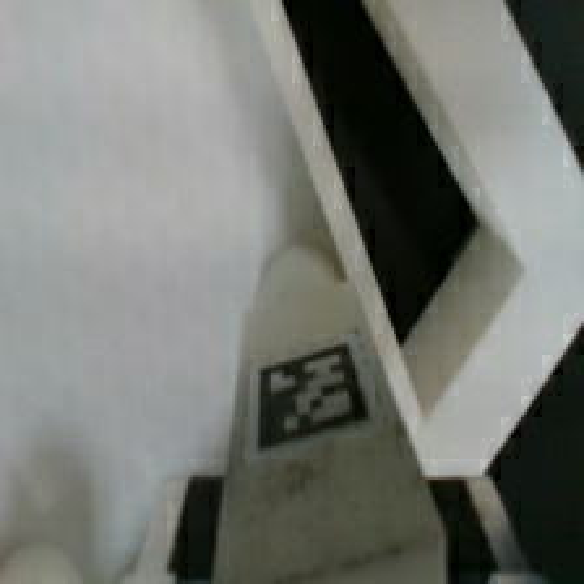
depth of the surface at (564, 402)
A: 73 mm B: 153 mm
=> B: 153 mm
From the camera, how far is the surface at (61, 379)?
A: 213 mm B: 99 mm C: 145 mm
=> C: 145 mm
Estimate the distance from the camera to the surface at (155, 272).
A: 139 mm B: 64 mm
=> A: 139 mm
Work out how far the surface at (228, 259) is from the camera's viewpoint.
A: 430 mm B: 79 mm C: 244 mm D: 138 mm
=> D: 138 mm
